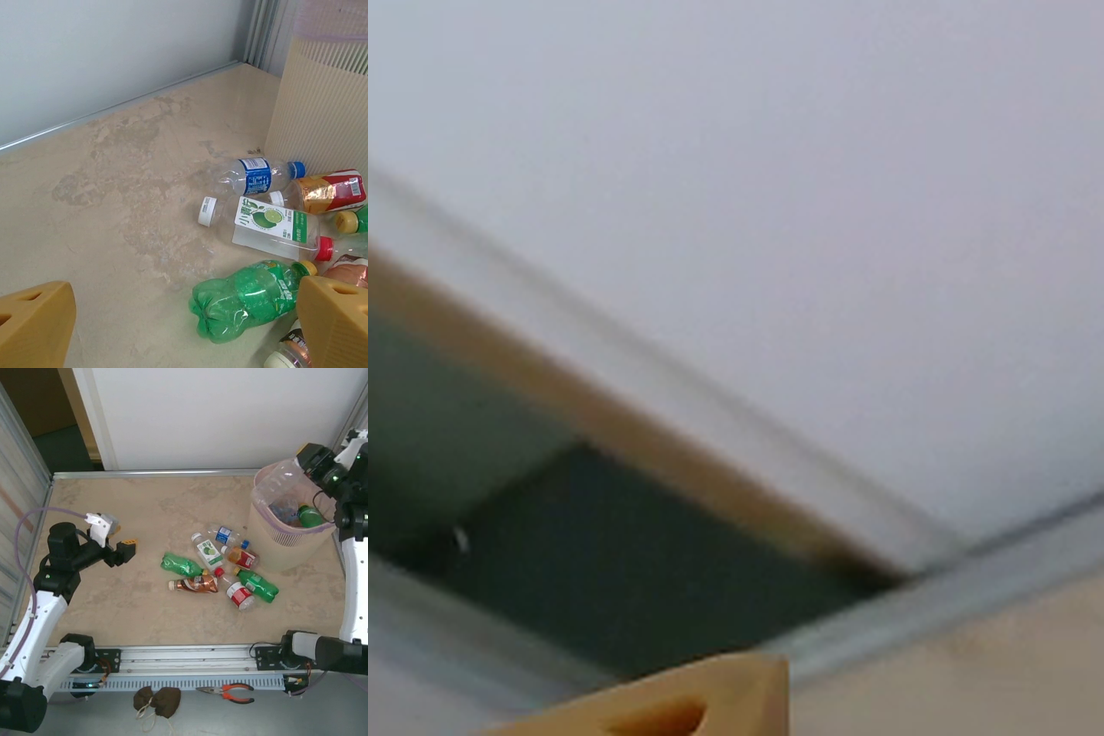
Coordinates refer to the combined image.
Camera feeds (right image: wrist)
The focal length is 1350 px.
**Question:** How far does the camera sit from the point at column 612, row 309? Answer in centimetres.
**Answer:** 86.0 centimetres

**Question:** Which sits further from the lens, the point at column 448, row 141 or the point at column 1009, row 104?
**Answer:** the point at column 448, row 141

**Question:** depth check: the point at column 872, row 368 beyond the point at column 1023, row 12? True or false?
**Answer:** true

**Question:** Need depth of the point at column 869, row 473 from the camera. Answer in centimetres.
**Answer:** 94.4 centimetres

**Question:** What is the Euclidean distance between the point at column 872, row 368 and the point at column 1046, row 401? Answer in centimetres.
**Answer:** 11.1 centimetres

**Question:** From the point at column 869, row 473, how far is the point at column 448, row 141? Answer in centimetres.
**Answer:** 36.3 centimetres

